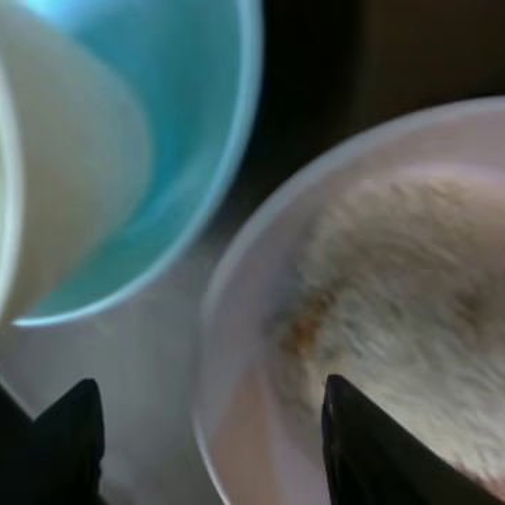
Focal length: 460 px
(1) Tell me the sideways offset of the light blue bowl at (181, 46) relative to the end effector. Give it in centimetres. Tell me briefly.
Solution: 0.7 cm to the left, roughly.
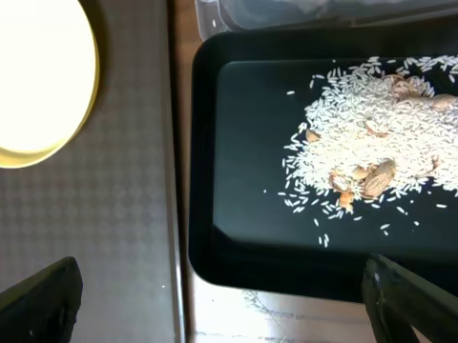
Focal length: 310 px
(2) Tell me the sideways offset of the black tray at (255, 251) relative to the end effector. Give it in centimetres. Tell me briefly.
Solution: 3.3 cm to the right, roughly.
